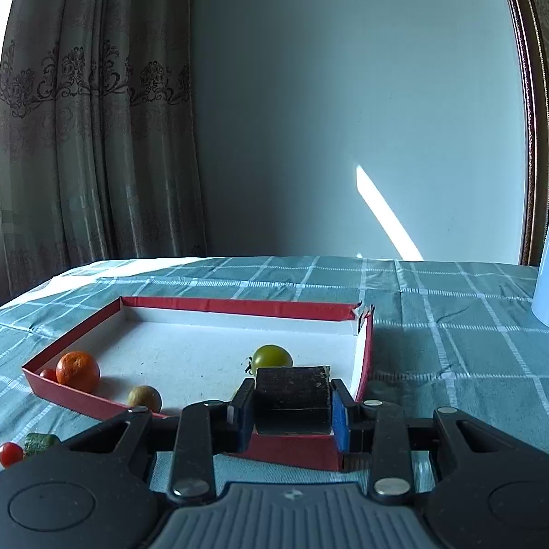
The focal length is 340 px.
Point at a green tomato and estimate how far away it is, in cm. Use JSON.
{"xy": [271, 355], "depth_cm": 28.8}
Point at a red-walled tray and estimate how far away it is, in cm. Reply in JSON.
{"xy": [246, 308], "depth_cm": 38.6}
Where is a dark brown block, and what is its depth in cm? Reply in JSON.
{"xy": [292, 400], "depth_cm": 12.2}
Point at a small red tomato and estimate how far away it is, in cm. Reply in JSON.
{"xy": [48, 375], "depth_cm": 26.6}
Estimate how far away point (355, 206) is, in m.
1.10
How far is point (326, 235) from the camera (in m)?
1.19
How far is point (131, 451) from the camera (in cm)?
6.6
